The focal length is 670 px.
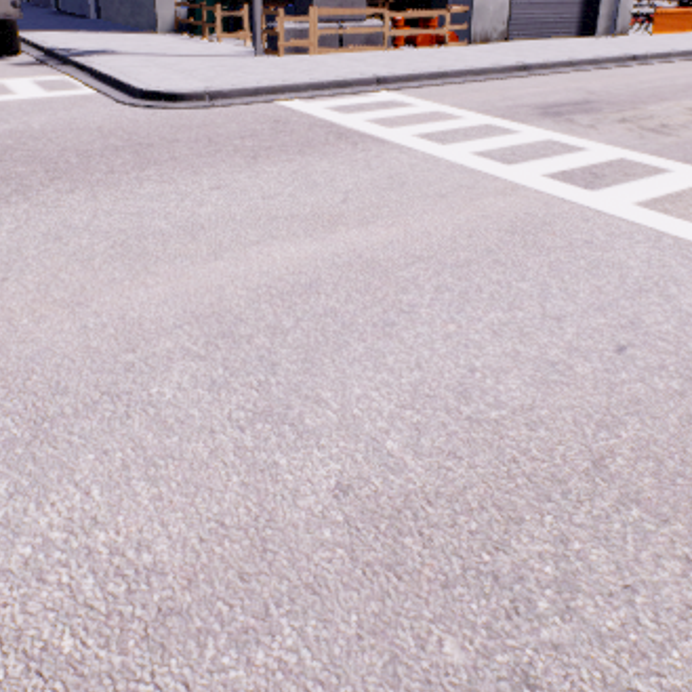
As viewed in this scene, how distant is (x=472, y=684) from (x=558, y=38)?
85.7 feet

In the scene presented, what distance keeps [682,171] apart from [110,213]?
7.68 meters

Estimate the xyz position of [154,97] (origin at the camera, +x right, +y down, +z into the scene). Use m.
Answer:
(-3.81, -4.95, 12.75)

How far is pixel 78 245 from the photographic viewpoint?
657 cm

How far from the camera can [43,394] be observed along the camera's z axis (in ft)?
14.6

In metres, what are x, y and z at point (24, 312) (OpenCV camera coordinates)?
(-2.54, -0.30, 5.37)

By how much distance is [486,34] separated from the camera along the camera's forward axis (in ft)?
71.0

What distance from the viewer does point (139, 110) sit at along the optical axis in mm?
12308

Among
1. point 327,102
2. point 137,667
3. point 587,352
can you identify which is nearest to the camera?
point 137,667

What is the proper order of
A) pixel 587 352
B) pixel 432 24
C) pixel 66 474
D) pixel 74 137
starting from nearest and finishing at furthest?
pixel 66 474, pixel 587 352, pixel 74 137, pixel 432 24

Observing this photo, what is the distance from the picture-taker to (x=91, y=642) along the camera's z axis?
9.84 ft

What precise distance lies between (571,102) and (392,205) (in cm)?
830

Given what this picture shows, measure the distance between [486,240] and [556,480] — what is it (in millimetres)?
3506

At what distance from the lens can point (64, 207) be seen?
7.51 meters

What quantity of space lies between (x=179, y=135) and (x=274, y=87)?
12.5 ft

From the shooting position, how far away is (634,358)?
4916 mm

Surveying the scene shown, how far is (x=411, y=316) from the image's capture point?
17.7 feet

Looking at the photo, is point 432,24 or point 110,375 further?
point 432,24

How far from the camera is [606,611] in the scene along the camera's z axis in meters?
3.15

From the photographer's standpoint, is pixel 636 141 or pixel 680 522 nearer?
pixel 680 522

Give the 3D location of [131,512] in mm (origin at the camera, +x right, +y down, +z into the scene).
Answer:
(-1081, 802, 3602)

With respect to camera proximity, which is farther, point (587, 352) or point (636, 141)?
point (636, 141)

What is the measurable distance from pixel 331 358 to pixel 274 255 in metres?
1.92
